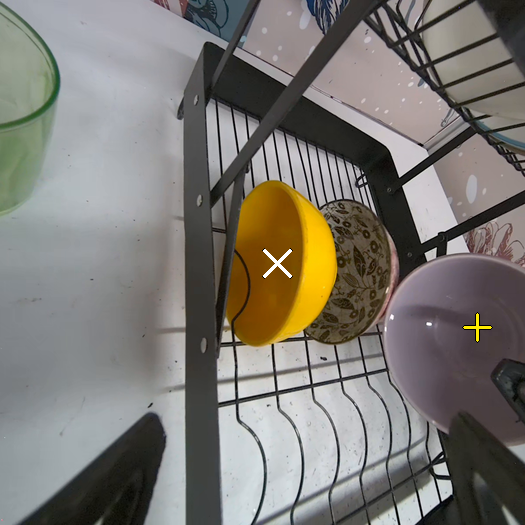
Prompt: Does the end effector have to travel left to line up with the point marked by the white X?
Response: Yes.

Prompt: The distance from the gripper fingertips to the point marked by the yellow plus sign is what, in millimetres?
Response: About 187mm.

